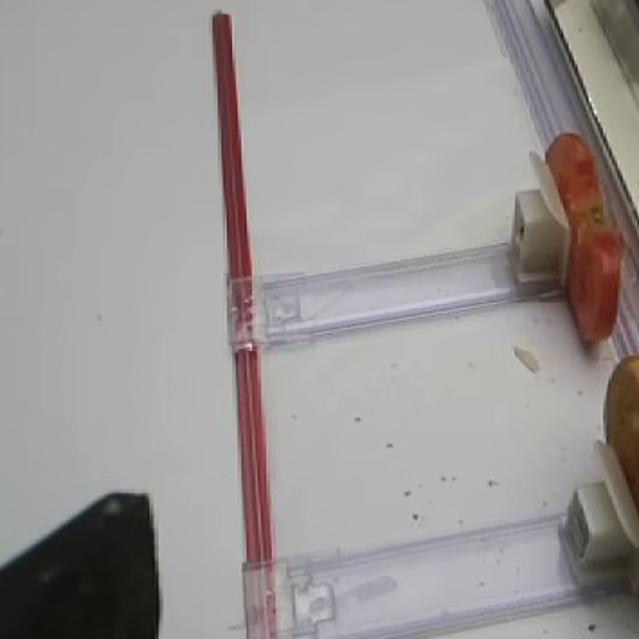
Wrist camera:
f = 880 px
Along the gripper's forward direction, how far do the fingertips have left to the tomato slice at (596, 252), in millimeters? About 237 mm.
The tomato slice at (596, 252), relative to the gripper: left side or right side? Right.
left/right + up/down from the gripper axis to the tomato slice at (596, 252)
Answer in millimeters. Right by 69 mm, then down by 23 mm.
